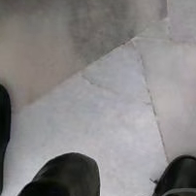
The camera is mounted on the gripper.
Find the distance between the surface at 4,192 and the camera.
About 0.665m
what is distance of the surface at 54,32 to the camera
About 0.638m
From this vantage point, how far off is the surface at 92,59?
About 0.627m
